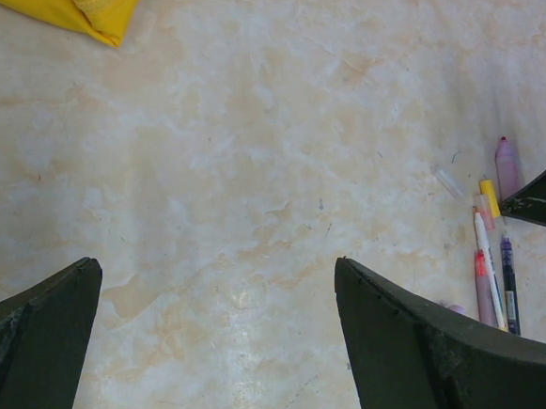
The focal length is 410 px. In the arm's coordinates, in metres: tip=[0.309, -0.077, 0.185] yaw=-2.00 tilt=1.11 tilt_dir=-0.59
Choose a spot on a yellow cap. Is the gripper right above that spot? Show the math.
Yellow cap: at (487, 188)
Where the gripper would land: (145, 287)
Error right in the image: about 0.366 m
Error up in the image: about 0.114 m
Image right, in the arm's axes = (cos(yaw), sin(yaw)) = (cos(-2.00), sin(-2.00)) = (-0.416, -0.909)
Image up, in the arm's axes = (-sin(yaw), cos(yaw)) = (0.909, -0.416)
Move = error right * image right + error up * image up = 0.366 * (-0.416, -0.909) + 0.114 * (0.909, -0.416) = (-0.049, -0.380) m
Goal = tip + move = (0.309, -0.077) + (-0.049, -0.380) = (0.260, -0.457) m
Distance to move = sqrt((-0.049)^2 + (-0.380)^2) = 0.383 m
Lined up (within 0.02 m)? 0.383 >= 0.02, so no
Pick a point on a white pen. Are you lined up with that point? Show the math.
White pen: at (479, 218)
Where the gripper would land: (145, 287)
Error right in the image: about 0.354 m
Error up in the image: about 0.080 m
Image right, in the arm's axes = (cos(yaw), sin(yaw)) = (cos(-2.00), sin(-2.00)) = (-0.416, -0.909)
Image up, in the arm's axes = (-sin(yaw), cos(yaw)) = (0.909, -0.416)
Move = error right * image right + error up * image up = 0.354 * (-0.416, -0.909) + 0.080 * (0.909, -0.416) = (-0.075, -0.355) m
Goal = tip + move = (0.309, -0.077) + (-0.075, -0.355) = (0.234, -0.432) m
Distance to move = sqrt((-0.075)^2 + (-0.355)^2) = 0.363 m
Lined up (within 0.02 m)? 0.363 >= 0.02, so no
